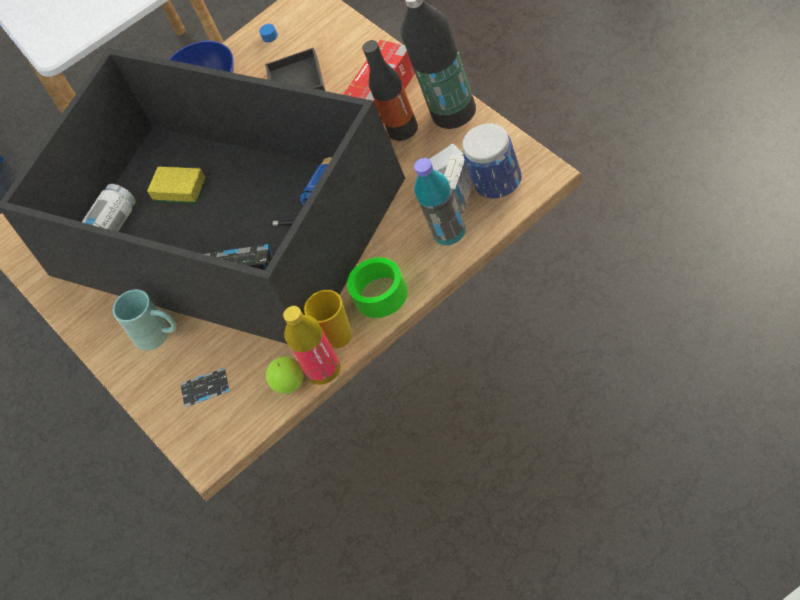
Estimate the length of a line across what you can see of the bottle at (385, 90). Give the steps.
Physical span ≈ 5.7 cm
Opposite edges: (373, 95), (402, 84)
Span in pixels = √((402 - 373)² + (95 - 84)²) = 31 px
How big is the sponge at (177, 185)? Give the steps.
Physical span ≈ 10.5 cm
Opposite edges: (150, 184), (203, 186)
Span in pixels = √((203 - 150)² + (186 - 184)²) = 53 px
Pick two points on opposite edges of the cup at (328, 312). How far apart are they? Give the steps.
Physical span ≈ 10.3 cm
Opposite edges: (313, 294), (350, 339)
Span in pixels = √((350 - 313)² + (339 - 294)²) = 58 px
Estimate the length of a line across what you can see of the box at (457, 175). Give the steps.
Physical span ≈ 8.9 cm
Opposite edges: (450, 155), (466, 201)
Span in pixels = √((466 - 450)² + (201 - 155)²) = 49 px
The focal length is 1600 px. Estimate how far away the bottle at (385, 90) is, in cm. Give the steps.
Distance = focal length · physical span / span in pixels = 1600 · 5.7 / 31 = 294.2 cm
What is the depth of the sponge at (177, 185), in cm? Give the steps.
Distance = focal length · physical span / span in pixels = 1600 · 10.5 / 53 = 317.0 cm
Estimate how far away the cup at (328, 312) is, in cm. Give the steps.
Distance = focal length · physical span / span in pixels = 1600 · 10.3 / 58 = 284.1 cm
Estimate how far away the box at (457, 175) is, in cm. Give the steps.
Distance = focal length · physical span / span in pixels = 1600 · 8.9 / 49 = 290.6 cm
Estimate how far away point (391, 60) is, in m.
3.094
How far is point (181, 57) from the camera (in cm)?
329.5
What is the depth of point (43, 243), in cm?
297.4
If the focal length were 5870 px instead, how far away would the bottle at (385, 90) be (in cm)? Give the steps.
Distance = focal length · physical span / span in pixels = 5870 · 5.7 / 31 = 1079.3 cm
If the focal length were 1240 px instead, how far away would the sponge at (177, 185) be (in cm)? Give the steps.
Distance = focal length · physical span / span in pixels = 1240 · 10.5 / 53 = 245.7 cm
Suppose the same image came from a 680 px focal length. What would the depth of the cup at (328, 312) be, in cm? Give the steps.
Distance = focal length · physical span / span in pixels = 680 · 10.3 / 58 = 120.8 cm
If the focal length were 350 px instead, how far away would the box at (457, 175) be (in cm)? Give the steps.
Distance = focal length · physical span / span in pixels = 350 · 8.9 / 49 = 63.6 cm
